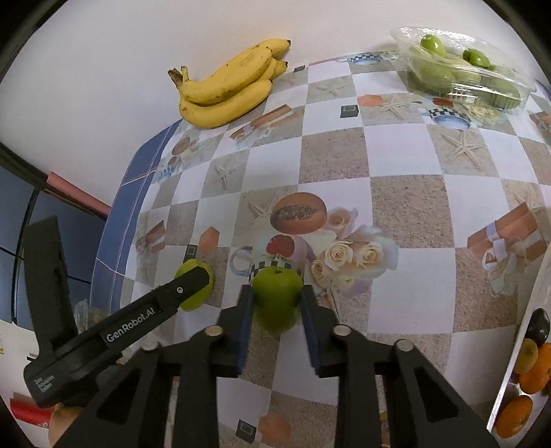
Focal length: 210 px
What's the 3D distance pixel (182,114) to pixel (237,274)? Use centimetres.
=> roughly 29.9 centimetres
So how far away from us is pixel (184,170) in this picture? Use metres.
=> roughly 0.307 metres
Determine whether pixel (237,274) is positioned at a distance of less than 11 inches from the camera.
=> yes
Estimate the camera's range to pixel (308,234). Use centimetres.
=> roughly 17.4 centimetres
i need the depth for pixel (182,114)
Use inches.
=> roughly 11.9 inches
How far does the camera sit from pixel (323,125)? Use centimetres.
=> roughly 20.3 centimetres
